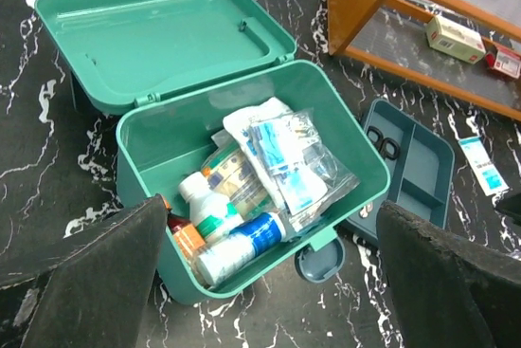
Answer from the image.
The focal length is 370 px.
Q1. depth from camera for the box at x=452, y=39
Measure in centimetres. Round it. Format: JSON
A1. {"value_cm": 69}

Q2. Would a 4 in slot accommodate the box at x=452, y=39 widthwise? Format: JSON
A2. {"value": true}

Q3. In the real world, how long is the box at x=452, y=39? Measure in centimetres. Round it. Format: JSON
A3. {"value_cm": 12}

